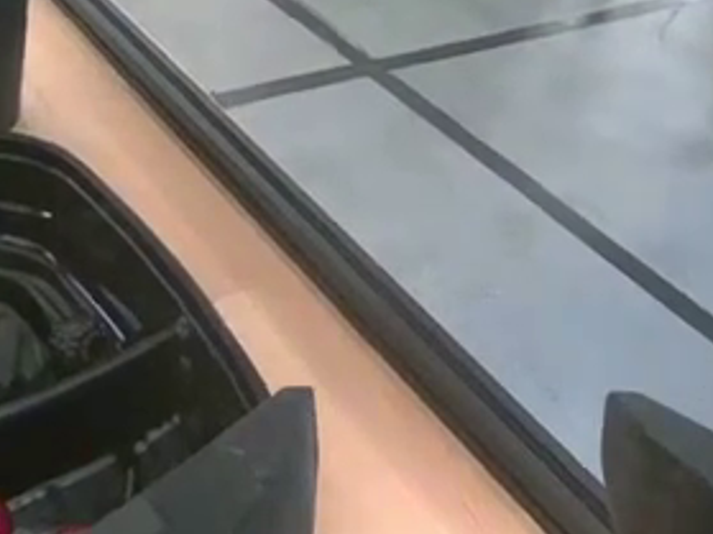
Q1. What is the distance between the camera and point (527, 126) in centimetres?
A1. Around 231 cm

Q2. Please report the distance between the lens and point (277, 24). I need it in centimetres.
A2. Around 259 cm

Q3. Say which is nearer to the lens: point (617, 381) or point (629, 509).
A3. Point (629, 509)

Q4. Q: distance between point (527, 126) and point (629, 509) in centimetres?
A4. Around 230 cm

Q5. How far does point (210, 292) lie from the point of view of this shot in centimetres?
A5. Around 38 cm

